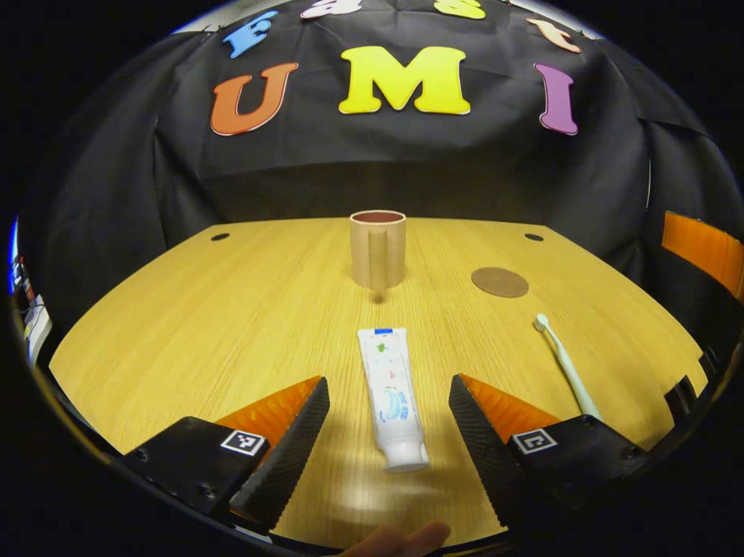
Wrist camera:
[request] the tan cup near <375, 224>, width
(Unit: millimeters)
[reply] 66 millimeters
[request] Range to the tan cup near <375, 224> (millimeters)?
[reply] 271 millimeters
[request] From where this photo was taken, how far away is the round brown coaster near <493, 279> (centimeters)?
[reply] 35.7 centimeters
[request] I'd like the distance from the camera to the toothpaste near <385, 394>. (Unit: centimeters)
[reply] 16.5 centimeters
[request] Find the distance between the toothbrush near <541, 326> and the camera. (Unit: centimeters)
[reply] 24.7 centimeters
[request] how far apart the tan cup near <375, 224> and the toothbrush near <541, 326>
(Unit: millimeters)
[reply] 233 millimeters
